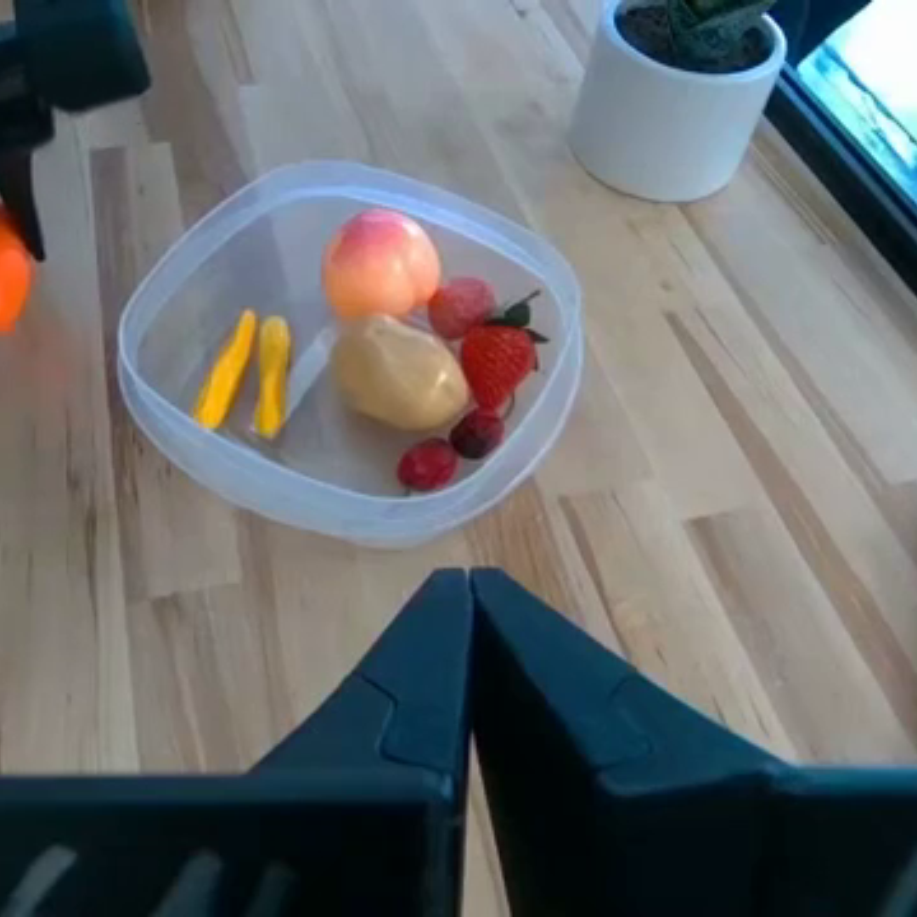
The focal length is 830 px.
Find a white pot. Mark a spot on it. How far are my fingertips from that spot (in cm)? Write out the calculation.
Where the fingertips would meet: at (472, 605), depth ≈ 10.9 cm
White pot: at (668, 118), depth ≈ 45.0 cm
Ahead = object depth - fingertip depth = 45.0 - 10.9 = 34.1 cm
Right of the fingertips ≈ 14.1 cm
Down from the fingertips ≈ -20.8 cm
Total distance = √(ahead² + right² + down²) = √(34.1² + 14.1² + (-20.8)²) = 42.4 cm
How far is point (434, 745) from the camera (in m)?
0.062
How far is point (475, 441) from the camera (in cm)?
34.7
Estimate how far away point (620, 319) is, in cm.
42.4
